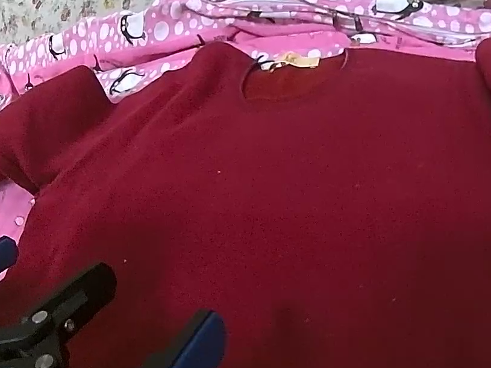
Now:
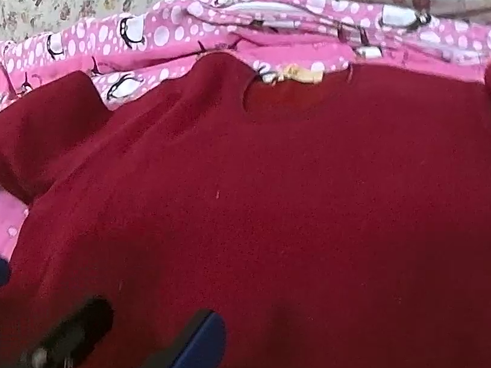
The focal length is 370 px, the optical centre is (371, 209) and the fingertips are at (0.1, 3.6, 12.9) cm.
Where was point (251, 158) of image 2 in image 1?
[251, 141]
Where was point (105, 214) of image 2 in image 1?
[109, 206]
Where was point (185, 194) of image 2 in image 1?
[187, 179]
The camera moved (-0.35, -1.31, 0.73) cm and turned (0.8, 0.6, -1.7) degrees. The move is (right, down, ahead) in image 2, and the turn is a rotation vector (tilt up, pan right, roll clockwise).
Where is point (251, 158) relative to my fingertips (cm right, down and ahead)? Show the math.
Same point in image 1: (251, 141)
Lens distortion: too large to triangulate
Estimated depth ≈ 22.8 cm
Right of the camera ≈ -7.7 cm
Down from the camera ≈ -3.3 cm
Offset = (right, down, depth) − fingertips = (-7.7, -3.3, 22.8) − (0.1, 3.6, 12.9) = (-7.8, -6.9, 9.9) cm
Is that point where the fingertips would close? no
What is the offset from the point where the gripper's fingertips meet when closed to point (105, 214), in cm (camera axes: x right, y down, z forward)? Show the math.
Same point in image 1: (109, 206)
Lens distortion: too large to triangulate
Estimated depth ≈ 19.6 cm
Right of the camera ≈ -17.4 cm
Down from the camera ≈ 0.4 cm
Offset = (right, down, depth) − fingertips = (-17.4, 0.4, 19.6) − (0.1, 3.6, 12.9) = (-17.5, -3.2, 6.7) cm
Is that point where the fingertips would close? no
